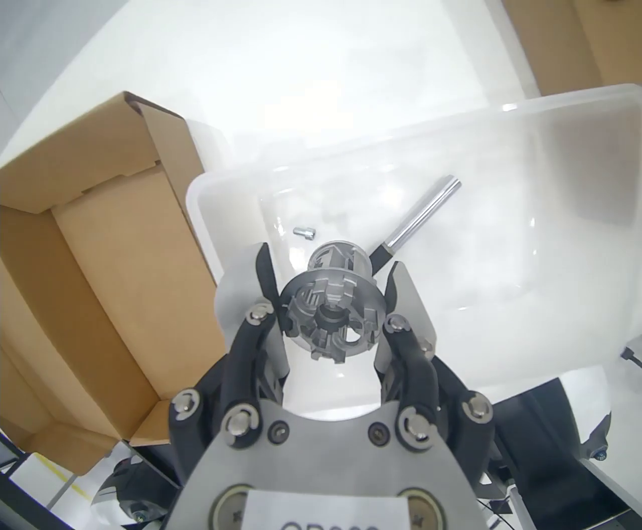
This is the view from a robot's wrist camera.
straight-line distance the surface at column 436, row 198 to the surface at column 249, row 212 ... 18 centimeters
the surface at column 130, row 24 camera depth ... 20 centimeters
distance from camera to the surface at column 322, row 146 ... 22 centimeters
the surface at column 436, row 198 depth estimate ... 22 centimeters
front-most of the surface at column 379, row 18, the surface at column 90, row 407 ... the surface at column 379, row 18
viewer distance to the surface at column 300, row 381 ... 32 centimeters
